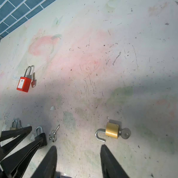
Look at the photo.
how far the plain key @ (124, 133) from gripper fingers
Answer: 103 mm
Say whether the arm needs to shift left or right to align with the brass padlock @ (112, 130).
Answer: Right
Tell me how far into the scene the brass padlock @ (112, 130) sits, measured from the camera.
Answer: 166 mm
